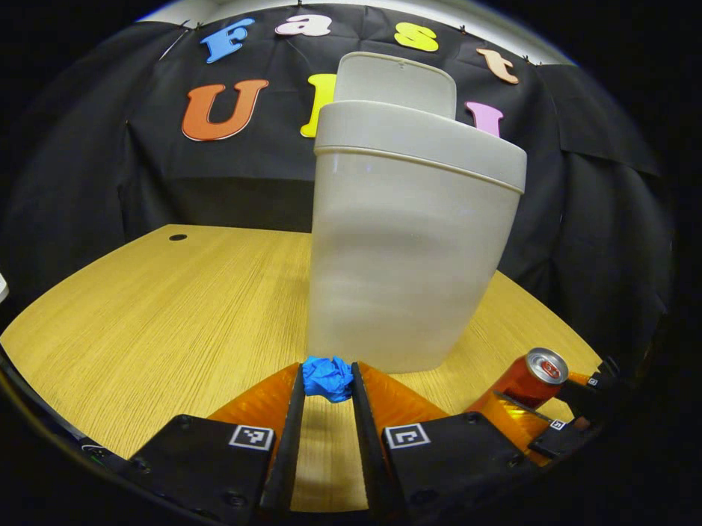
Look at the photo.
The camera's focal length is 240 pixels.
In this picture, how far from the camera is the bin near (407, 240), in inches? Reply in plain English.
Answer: The camera is separated from the bin near (407, 240) by 6.6 inches.
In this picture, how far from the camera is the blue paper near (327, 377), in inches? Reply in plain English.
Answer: The camera is separated from the blue paper near (327, 377) by 4.9 inches.
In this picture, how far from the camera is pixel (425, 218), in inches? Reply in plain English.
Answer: The camera is separated from pixel (425, 218) by 6.3 inches.
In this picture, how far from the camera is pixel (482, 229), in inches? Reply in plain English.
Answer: The camera is separated from pixel (482, 229) by 6.6 inches.
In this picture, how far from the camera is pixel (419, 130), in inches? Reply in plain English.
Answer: The camera is separated from pixel (419, 130) by 5.1 inches.
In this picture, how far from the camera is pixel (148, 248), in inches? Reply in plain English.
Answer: The camera is separated from pixel (148, 248) by 17.5 inches.
